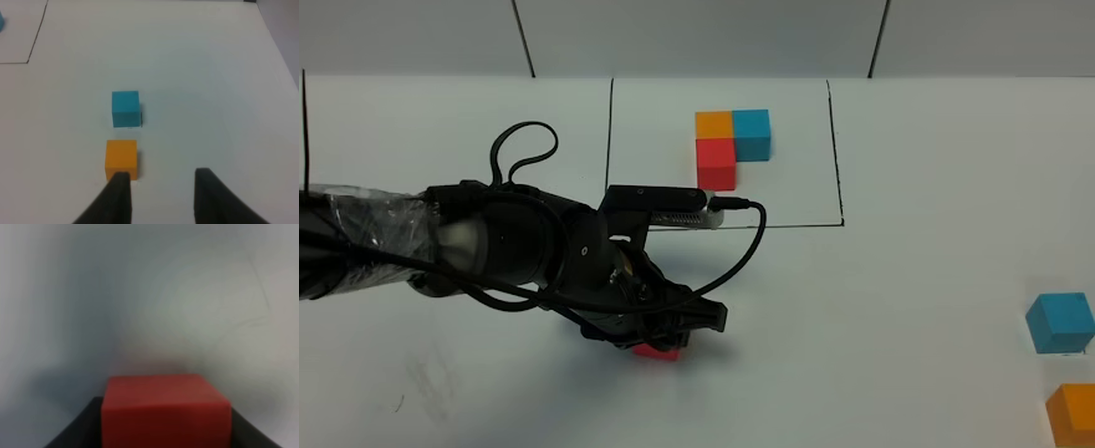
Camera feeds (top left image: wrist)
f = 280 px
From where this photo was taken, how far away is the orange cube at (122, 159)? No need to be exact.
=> I'd say 35 cm.
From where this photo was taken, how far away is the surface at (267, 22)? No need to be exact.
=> I'd say 62 cm.
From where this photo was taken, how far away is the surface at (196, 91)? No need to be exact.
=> I'd say 48 cm.
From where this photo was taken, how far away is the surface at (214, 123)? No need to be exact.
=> I'd say 44 cm.
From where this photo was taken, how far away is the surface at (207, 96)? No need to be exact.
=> I'd say 48 cm.
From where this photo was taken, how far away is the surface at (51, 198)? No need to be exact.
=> I'd say 11 cm.
